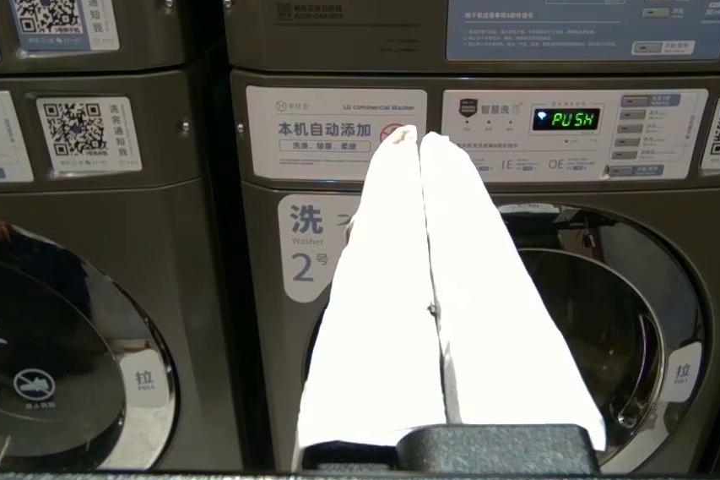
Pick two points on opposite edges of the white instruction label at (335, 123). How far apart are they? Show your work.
Physical span: about 10.2 cm
Edges: (335, 180), (336, 89)
Apparent span = sqrt((336 - 335)^2 + (180 - 89)^2) = 91 px
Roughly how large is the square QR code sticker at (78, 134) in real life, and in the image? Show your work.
Physical span: about 9.6 cm
Edges: (44, 135), (135, 134)
Apparent span = sqrt((135 - 44)^2 + (135 - 134)^2) = 91 px
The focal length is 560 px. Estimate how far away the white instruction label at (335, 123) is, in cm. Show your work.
Depth = focal length * physical span / apparent span = 560 * 10.2 / 91 = 62.8 cm
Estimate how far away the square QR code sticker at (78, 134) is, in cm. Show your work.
Depth = focal length * physical span / apparent span = 560 * 9.6 / 91 = 59.1 cm
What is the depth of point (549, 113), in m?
0.580
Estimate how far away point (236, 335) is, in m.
0.790
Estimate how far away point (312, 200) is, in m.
0.629
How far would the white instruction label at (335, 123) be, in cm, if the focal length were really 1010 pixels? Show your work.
Depth = focal length * physical span / apparent span = 1010 * 10.2 / 91 = 113.2 cm
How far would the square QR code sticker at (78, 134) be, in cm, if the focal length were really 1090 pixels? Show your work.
Depth = focal length * physical span / apparent span = 1090 * 9.6 / 91 = 115.0 cm
